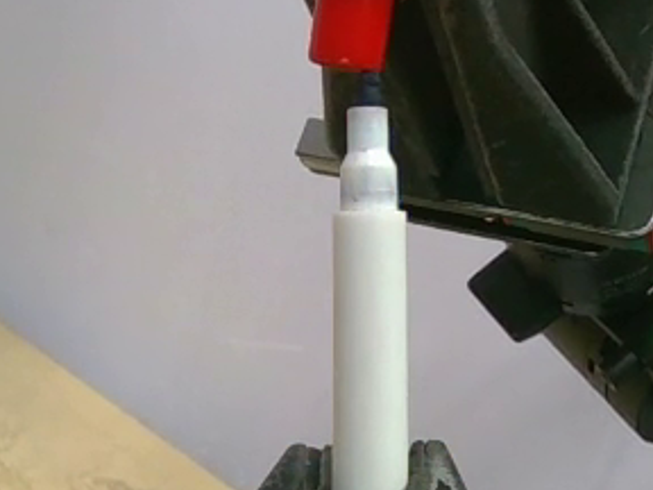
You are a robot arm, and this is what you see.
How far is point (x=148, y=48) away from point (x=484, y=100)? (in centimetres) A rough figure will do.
approximately 67 cm
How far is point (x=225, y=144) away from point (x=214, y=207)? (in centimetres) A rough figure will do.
approximately 5 cm
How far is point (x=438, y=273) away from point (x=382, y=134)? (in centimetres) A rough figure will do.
approximately 66 cm
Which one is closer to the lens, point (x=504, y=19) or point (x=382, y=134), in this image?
point (x=382, y=134)
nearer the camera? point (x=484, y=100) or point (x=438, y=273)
point (x=484, y=100)
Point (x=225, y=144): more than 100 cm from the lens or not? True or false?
false
